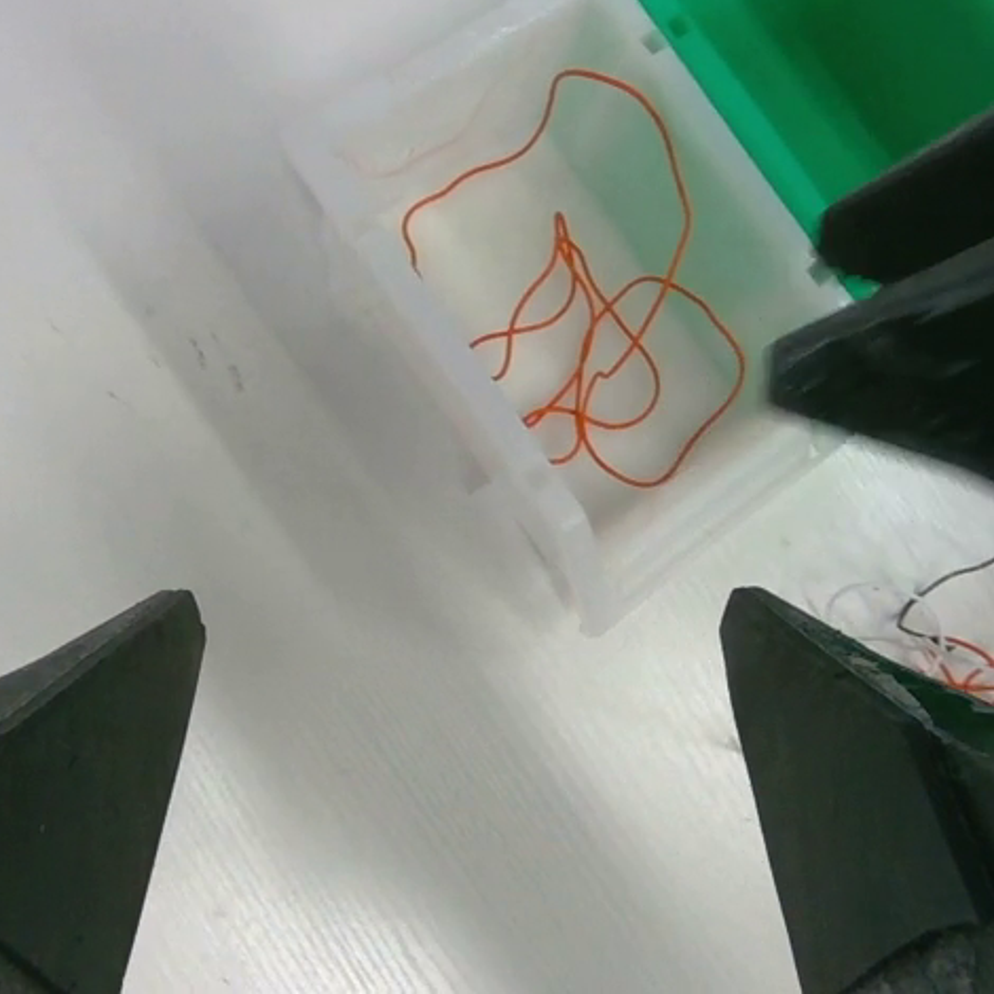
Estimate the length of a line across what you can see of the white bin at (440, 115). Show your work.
Physical size ~ 18.0 cm
Edge pixels: (432, 51), (745, 513)
Size in pixels = sqrt((745 - 432)**2 + (513 - 51)**2) = 558 px
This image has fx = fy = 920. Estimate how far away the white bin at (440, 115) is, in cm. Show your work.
Depth = focal length * physical size / size in pixels = 920 * 18.0 / 558 = 29.7 cm
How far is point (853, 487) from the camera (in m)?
0.36
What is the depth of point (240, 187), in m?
0.34
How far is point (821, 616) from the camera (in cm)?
35.3
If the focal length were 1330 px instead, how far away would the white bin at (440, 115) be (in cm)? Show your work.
Depth = focal length * physical size / size in pixels = 1330 * 18.0 / 558 = 42.9 cm
